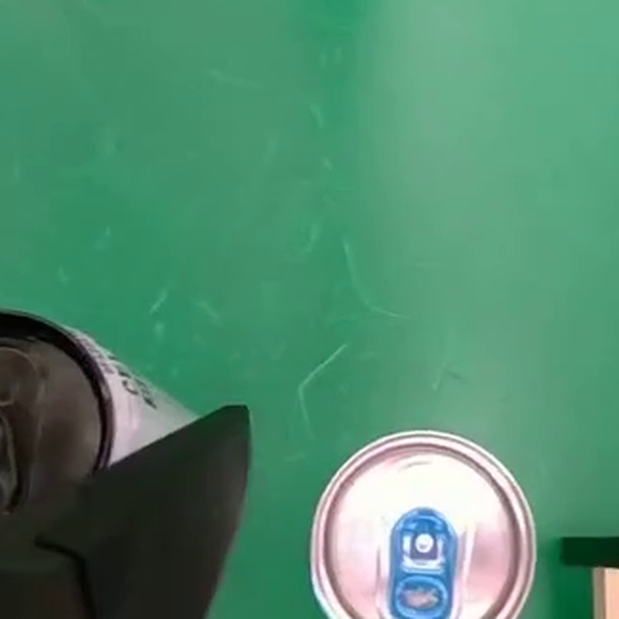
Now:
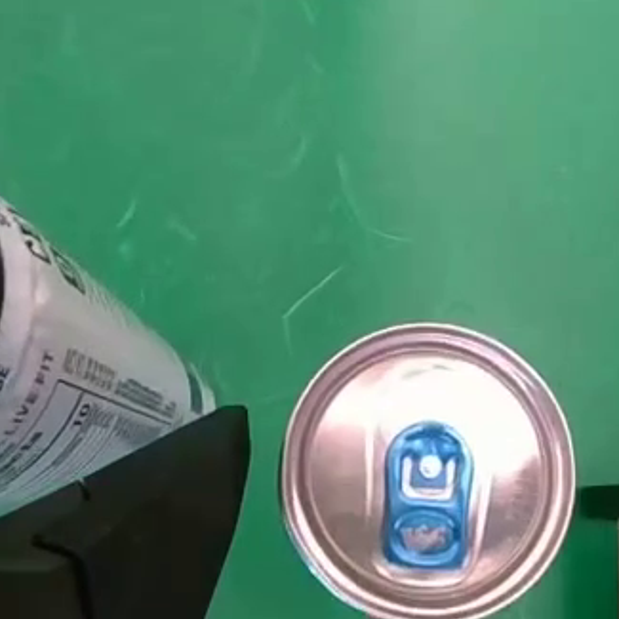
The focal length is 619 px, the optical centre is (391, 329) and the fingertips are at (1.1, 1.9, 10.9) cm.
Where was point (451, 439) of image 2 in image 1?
[440, 521]
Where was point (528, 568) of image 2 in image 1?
out of view
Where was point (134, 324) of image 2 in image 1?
[179, 413]
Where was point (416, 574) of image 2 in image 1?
out of view
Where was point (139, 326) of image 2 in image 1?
[181, 410]
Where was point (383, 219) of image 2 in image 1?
[385, 298]
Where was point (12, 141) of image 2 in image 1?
[57, 232]
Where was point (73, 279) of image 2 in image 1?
[149, 399]
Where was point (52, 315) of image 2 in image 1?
[140, 435]
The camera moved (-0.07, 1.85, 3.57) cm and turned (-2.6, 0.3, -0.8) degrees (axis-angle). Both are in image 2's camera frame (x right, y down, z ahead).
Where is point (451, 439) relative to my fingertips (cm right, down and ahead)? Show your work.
Match in image 1: (440, 521)
Lens distortion: small
Corrected for the turn = (440, 521) rotated by (2.6, -0.3, 0.8) degrees = (434, 491)
Shift in y = 491 − 439 = 52 px
Pixels from centre = 491 − 329 = 162 px
Depth = (focal length × move down − pixels from centre × move ahead) / shift = (619 × 1.85 − 162 × 3.57) / 52 = (1145.15 − 578.34) / 52 = 566.81 / 52 = 10.9 cm
Right of the camera = (x − centre x) × depth / focal length = (451 − 391) × 10.9 / 619 = 1.1 cm
Down from the camera = (y − centre y) × depth / focal length = (439 − 329) × 10.9 / 619 = 1.9 cm
From the fingertips = (right, down, depth) − fingertips = (1.1, 1.9, 10.9) − (1.1, 1.9, 10.9) = (0.0, 0.0, 0.0) cm
Would closing now pinch that exact spot? yes
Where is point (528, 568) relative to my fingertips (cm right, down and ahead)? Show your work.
Match in image 1: out of view, so can't triangulate
Depth by eye ≈ 10.7 cm
Right of the camera = (x − centre x) × depth / focal length = (528 − 391) × 10.7 / 619 = 2.4 cm
Down from the camera = (y − centre y) × depth / focal length = (568 − 329) × 10.7 / 619 = 4.1 cm
From the fingertips = (right, down, depth) − fingertips = (2.4, 4.1, 10.7) − (1.1, 1.9, 10.9) = (1.3, 2.2, -0.2) cm
Would closing now pinch that exact spot? no
